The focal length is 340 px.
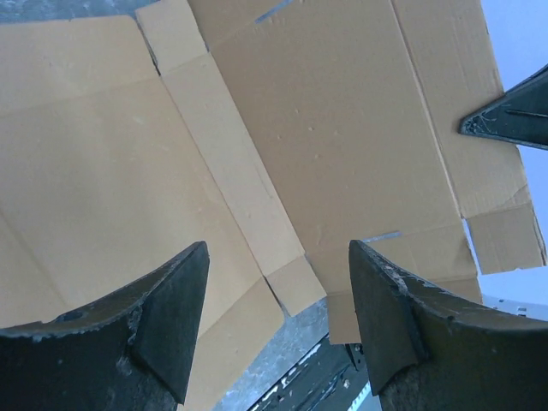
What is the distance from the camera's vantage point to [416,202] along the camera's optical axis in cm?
34.0

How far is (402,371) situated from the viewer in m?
0.08

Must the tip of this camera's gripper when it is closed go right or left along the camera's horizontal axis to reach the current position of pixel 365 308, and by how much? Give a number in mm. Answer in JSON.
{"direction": "right", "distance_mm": 33}

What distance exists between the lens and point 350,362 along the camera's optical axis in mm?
497

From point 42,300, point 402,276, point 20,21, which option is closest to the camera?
point 402,276

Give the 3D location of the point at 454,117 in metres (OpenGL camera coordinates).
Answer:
(0.155, 0.077, -0.293)

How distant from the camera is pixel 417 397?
77 mm

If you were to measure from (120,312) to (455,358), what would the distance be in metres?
0.07

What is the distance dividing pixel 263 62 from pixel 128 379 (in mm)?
340

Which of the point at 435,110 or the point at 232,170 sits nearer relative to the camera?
the point at 435,110

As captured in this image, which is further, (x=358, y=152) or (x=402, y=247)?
(x=402, y=247)

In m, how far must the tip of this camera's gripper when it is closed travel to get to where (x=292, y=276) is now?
0.30

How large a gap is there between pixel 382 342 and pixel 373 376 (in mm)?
18

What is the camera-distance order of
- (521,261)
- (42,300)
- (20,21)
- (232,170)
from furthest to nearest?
(232,170)
(521,261)
(20,21)
(42,300)

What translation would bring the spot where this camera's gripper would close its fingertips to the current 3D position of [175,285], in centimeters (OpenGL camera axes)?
(-3.0, -0.6, 4.6)

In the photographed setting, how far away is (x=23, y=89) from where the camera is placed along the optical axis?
0.854ft

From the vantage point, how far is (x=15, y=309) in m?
0.23

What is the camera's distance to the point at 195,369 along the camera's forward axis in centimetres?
32.4

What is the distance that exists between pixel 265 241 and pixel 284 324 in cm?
10.9

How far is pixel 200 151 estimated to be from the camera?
0.37m

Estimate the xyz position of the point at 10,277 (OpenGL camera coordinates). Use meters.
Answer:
(-0.192, -0.052, -0.236)

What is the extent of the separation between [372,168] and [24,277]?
12.40 inches

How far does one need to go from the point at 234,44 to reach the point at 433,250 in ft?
1.02

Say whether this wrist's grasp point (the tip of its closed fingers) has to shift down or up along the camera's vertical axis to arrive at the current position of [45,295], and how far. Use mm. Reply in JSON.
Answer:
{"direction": "down", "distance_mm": 49}

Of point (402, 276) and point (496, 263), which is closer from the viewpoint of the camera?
point (402, 276)

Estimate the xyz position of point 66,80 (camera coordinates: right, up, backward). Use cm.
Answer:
(-18.3, 10.7, -28.4)

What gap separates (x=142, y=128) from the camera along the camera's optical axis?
1.070 ft
